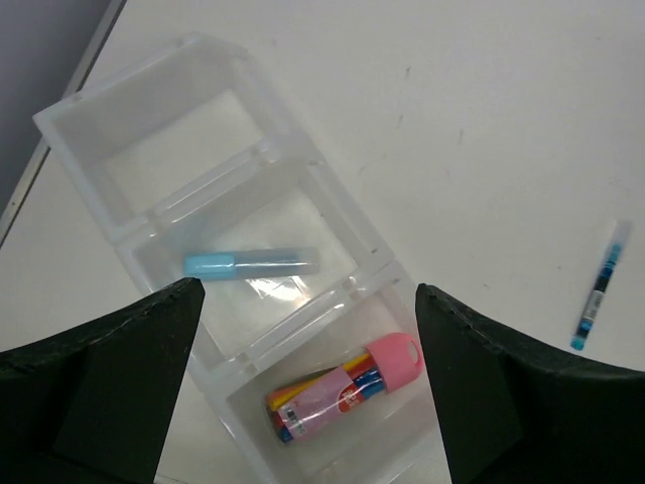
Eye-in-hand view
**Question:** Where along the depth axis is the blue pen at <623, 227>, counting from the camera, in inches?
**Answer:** Depth: 15.5 in.

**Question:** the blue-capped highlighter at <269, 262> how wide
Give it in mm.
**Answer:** I'd put it at 23 mm.

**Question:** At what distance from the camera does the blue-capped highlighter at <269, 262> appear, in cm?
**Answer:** The blue-capped highlighter at <269, 262> sits about 35.6 cm away.

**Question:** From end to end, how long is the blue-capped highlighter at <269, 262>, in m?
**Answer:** 0.118 m.

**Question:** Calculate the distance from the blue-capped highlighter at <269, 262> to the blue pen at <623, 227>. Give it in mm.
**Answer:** I get 353 mm.

